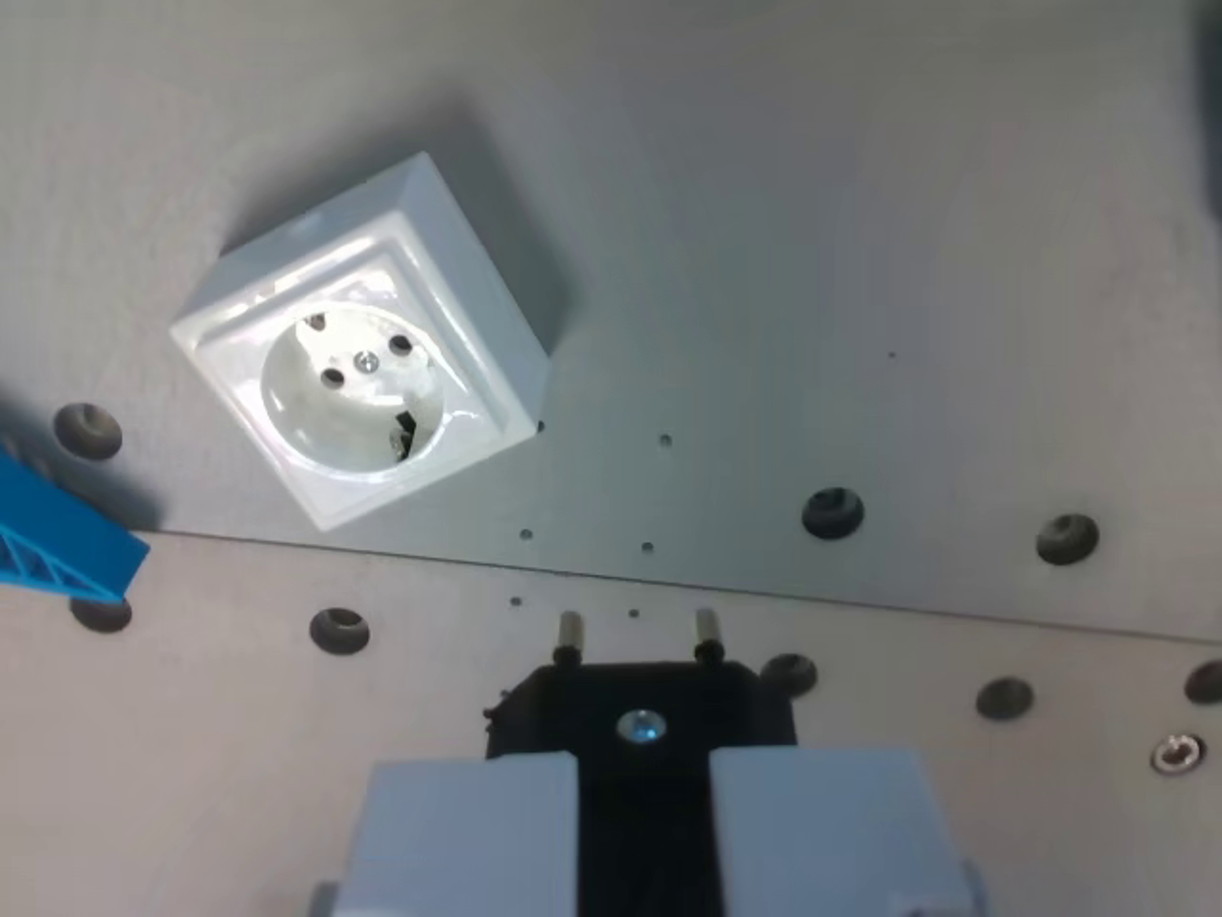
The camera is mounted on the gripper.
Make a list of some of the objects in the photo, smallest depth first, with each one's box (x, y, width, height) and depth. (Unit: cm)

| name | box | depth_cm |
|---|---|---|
| white power socket | [172, 153, 378, 376] | 27.4 |
| blue plastic part | [0, 453, 149, 151] | 30.4 |
| metal screw | [1151, 734, 56, 42] | 38.5 |

